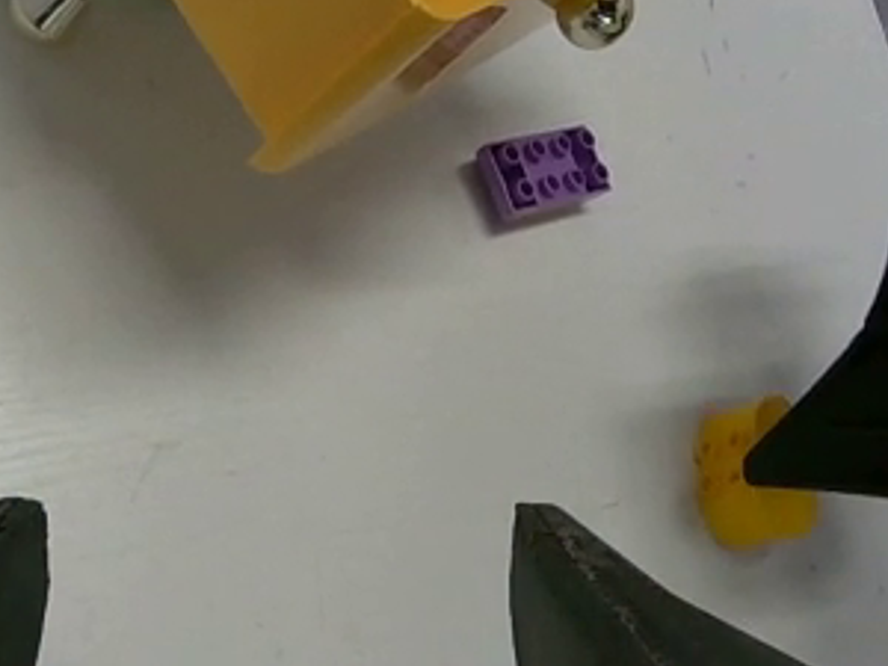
**Looking at this photo, which side of the purple brick near column 537, row 176 holds the lego near column 741, row 516, right or left?**
right

**Moving a pointer leftward across the image, is the lego near column 741, row 516 reached after the purple brick near column 537, row 176?**
no

**If the image is read out row by row starting from the top, is the purple brick near column 537, row 176 reached before the lego near column 741, row 516?**
yes

